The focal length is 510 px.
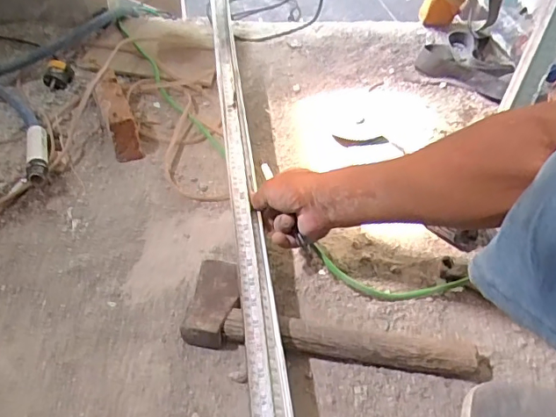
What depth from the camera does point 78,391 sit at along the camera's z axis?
489 mm

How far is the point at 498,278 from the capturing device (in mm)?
305

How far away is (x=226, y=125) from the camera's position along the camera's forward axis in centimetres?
70.9

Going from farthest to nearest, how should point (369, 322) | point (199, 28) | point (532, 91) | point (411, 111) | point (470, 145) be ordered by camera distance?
point (199, 28)
point (411, 111)
point (532, 91)
point (369, 322)
point (470, 145)

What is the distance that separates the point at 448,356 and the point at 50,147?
58.7 cm

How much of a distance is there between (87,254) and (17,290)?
0.274 ft

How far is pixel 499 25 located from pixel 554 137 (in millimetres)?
812

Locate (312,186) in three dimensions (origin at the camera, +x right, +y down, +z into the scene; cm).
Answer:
(3.6, -2.3, 52.9)

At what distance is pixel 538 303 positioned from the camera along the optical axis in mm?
291

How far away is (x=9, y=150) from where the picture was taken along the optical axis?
28.37 inches

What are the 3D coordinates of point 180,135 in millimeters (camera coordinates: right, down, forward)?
(-149, -112, 782)

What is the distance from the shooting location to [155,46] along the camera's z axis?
937 millimetres

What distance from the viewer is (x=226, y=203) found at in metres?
0.693

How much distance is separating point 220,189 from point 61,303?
0.255 metres

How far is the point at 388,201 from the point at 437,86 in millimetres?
545

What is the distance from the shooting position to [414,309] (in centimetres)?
57.9

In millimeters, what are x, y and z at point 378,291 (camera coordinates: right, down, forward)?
(117, 98, 597)

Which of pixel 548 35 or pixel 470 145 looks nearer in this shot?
pixel 470 145

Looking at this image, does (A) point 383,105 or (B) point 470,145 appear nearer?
(B) point 470,145

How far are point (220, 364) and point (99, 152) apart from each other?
0.379 m

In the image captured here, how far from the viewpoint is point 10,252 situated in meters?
0.598

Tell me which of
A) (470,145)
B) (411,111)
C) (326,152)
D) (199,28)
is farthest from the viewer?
(199,28)

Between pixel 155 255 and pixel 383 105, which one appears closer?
pixel 155 255
